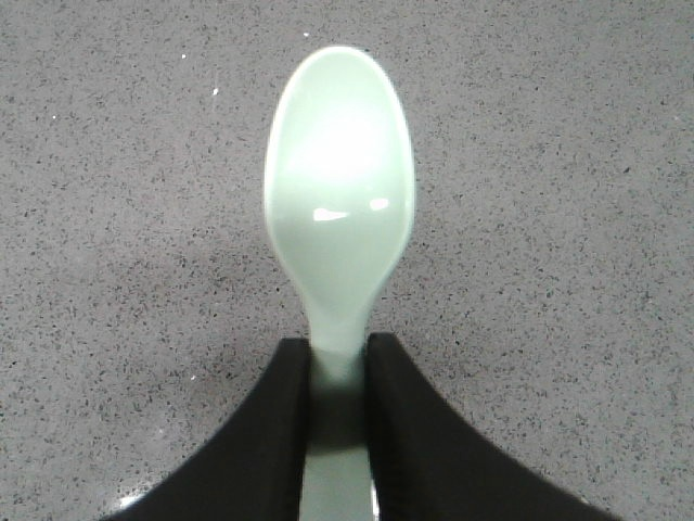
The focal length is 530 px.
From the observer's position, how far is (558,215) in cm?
38.7

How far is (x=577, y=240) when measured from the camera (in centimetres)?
38.2

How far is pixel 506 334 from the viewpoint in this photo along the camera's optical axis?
1.175 feet

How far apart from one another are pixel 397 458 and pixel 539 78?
402 millimetres

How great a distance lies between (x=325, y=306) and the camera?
0.119 metres

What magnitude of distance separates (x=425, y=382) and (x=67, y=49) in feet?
1.352

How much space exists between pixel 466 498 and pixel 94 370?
0.323m

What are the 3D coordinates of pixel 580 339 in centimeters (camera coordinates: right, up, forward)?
(16.4, -6.8, 36.0)

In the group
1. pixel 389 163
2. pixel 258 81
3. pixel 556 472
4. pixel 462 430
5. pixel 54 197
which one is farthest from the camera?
pixel 258 81

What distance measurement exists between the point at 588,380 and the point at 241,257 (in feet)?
0.794

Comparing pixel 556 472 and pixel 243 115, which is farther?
pixel 243 115

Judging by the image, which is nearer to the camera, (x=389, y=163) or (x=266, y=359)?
(x=389, y=163)

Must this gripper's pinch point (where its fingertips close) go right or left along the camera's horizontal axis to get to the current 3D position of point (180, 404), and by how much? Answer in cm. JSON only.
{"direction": "left", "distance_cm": 9.5}

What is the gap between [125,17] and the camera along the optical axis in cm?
41.5

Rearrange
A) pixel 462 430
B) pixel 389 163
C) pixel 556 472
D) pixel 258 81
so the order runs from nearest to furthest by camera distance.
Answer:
pixel 462 430
pixel 389 163
pixel 556 472
pixel 258 81

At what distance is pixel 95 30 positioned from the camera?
16.15 inches

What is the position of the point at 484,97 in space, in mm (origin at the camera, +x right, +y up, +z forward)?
(115, 107, 413)

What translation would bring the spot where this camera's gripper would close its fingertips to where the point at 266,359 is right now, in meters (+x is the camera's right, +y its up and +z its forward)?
(-0.044, -0.049, 0.224)

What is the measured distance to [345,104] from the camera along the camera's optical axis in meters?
0.123

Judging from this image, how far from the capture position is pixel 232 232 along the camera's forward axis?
0.368 meters

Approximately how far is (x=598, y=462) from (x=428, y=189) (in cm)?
20.6

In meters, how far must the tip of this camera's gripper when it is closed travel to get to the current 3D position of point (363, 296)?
0.018

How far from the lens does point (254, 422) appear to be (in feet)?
0.268

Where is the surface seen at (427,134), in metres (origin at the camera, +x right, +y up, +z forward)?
(0.069, 0.077, 0.401)

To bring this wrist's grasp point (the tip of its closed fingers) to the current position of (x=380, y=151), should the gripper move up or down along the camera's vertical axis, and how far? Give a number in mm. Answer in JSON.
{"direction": "up", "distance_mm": 50}

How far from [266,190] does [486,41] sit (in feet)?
1.194
